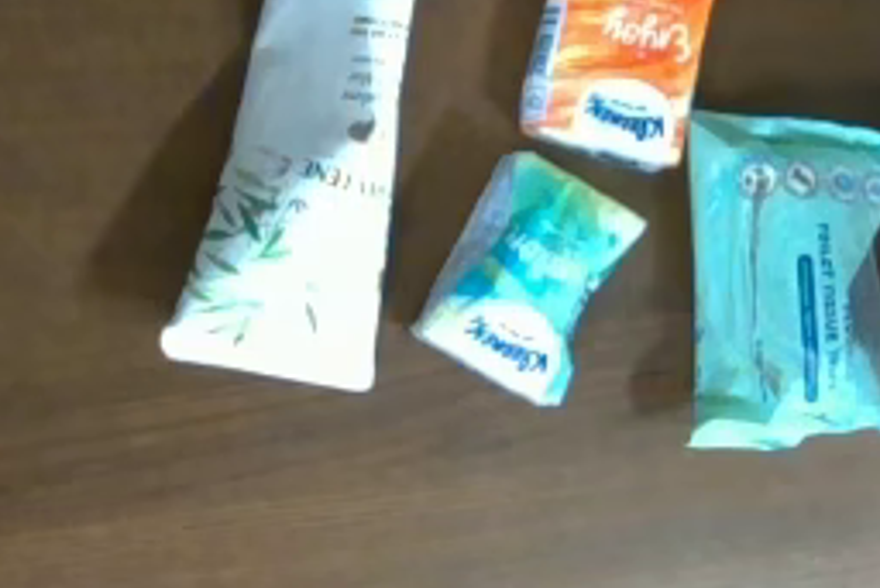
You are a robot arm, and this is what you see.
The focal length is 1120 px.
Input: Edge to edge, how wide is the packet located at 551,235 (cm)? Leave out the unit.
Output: 4.6
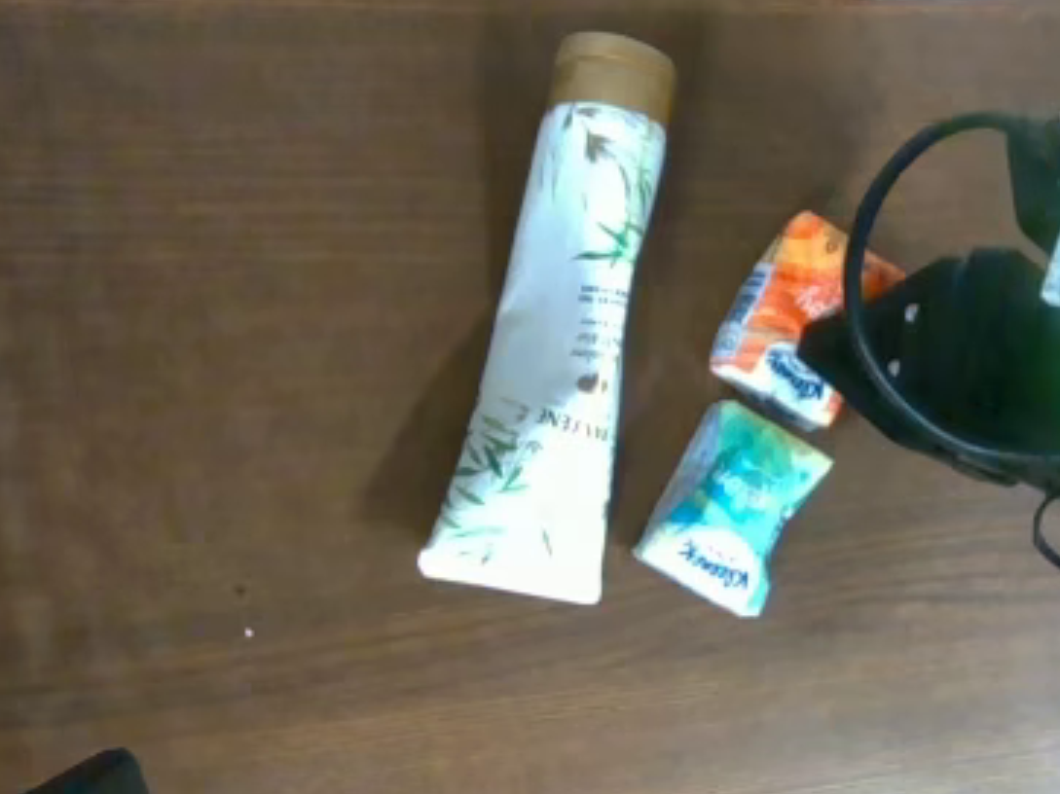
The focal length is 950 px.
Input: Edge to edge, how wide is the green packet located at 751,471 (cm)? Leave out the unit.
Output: 4.8
